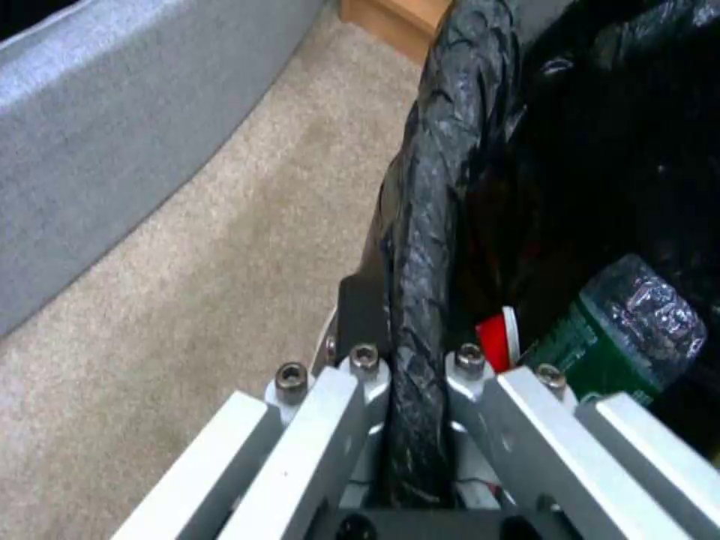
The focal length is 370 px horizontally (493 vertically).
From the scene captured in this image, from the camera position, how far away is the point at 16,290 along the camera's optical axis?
0.360 m

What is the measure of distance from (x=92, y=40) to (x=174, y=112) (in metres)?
0.100

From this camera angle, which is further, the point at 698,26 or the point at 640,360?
the point at 640,360

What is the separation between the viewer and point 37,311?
38.8 centimetres

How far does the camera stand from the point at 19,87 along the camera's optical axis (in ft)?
0.947

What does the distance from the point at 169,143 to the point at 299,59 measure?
0.266 meters

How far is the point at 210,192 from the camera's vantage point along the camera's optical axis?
0.482 meters

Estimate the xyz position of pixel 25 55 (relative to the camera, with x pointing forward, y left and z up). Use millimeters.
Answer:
(294, 274, 130)

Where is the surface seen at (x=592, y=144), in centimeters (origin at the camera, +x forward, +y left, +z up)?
(18.6, -11.8, 4.7)

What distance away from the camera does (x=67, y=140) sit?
1.083 feet

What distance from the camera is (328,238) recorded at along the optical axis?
0.484 m

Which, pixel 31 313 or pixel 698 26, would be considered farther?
pixel 31 313

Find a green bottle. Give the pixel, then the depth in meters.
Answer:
[630, 331], 0.185 meters

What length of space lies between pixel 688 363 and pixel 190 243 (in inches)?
18.23

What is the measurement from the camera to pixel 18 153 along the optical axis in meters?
0.303

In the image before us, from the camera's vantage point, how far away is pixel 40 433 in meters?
0.348

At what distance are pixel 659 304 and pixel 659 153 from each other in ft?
0.185

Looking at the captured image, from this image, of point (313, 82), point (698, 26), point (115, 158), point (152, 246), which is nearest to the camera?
point (698, 26)

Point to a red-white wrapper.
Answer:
(499,340)
